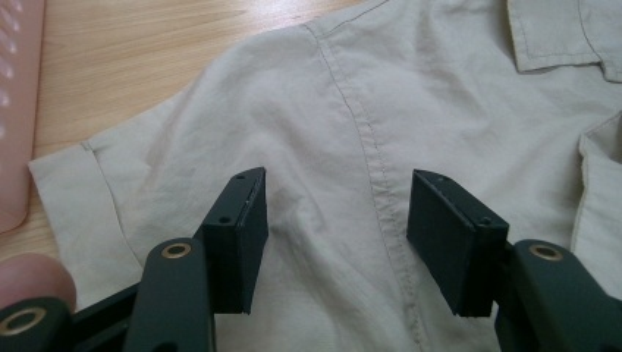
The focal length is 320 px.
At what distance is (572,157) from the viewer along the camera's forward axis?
12.8 centimetres

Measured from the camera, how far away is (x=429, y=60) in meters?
0.15

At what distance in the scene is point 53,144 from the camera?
0.411 feet

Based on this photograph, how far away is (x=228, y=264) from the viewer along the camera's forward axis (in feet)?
0.23

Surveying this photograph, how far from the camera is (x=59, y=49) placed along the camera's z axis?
15.4 cm

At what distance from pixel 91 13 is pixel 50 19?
0.065 feet

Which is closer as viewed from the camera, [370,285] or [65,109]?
[370,285]

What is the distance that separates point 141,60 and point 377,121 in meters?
0.12

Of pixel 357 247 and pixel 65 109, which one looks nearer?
pixel 357 247

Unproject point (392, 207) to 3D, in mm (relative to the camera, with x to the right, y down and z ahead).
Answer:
(29, 11, 114)

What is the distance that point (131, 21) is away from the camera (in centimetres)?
16.7

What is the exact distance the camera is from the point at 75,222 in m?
0.11

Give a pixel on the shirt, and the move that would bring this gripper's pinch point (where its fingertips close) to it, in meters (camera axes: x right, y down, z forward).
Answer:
[352, 132], offset (0.008, -0.025, 0.018)

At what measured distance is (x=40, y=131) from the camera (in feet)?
0.42

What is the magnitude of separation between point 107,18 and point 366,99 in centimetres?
14.4

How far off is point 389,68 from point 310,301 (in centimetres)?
11.2

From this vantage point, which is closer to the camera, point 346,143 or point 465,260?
point 465,260

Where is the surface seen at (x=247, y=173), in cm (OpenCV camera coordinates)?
(-1.9, -0.1, 9.3)
